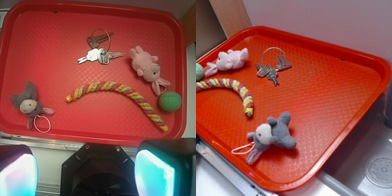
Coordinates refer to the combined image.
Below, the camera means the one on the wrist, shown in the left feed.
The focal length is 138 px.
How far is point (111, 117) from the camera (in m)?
0.284
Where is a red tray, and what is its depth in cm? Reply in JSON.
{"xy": [47, 49], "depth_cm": 30.1}
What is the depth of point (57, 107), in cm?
28.7
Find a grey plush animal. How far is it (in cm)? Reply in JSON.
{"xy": [29, 104], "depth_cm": 26.5}
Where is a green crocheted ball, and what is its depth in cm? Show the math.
Pixel: (170, 101)
Edge pixels: (159, 101), (181, 101)
Span in the image = 181 − 159 = 22 px
Real span ≈ 4.0 cm
Distance from the camera = focal length × real span ÷ span in the image = 138 × 4.0 ÷ 22 = 25.1 cm
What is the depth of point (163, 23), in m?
0.302
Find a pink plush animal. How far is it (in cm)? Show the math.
Pixel: (147, 68)
Edge pixels: (131, 48), (166, 85)
Span in the image = √((166 − 131)² + (85 − 48)²) = 51 px
Real span ≈ 10.7 cm
Distance from the camera = focal length × real span ÷ span in the image = 138 × 10.7 ÷ 51 = 29.0 cm
